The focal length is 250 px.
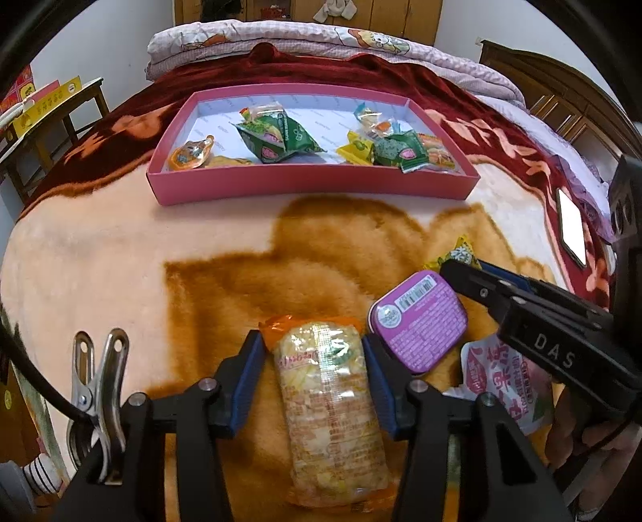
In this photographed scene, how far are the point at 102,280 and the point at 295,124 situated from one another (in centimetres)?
19.1

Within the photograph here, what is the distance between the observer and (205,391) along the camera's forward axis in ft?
0.236

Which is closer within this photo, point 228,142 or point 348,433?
point 348,433

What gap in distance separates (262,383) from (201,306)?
0.181 feet

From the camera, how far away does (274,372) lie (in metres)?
0.116

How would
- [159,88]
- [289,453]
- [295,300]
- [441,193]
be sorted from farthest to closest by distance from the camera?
[159,88], [441,193], [295,300], [289,453]

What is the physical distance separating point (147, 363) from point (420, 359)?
0.146 m

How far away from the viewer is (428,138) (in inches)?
8.16

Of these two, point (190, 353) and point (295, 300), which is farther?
point (295, 300)

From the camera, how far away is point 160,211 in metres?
0.159

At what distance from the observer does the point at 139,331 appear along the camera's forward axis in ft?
0.379

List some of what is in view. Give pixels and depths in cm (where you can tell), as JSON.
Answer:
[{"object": "pink tray", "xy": [313, 183], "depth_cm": 16.7}, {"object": "purple tin", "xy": [417, 321], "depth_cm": 12.0}, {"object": "wooden stool", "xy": [44, 154]}, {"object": "pink jelly pouch", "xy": [502, 382], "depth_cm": 9.4}, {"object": "phone", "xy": [572, 229]}, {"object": "metal clip", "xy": [100, 374]}]

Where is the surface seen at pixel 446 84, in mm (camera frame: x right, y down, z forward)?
(419, -585, 500)

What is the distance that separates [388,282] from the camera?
149mm

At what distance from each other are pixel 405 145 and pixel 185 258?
6.98 inches

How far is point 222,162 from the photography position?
0.159m

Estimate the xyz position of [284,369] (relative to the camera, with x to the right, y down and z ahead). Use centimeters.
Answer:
(-1.2, 4.3, 10.5)

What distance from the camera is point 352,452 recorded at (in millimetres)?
84
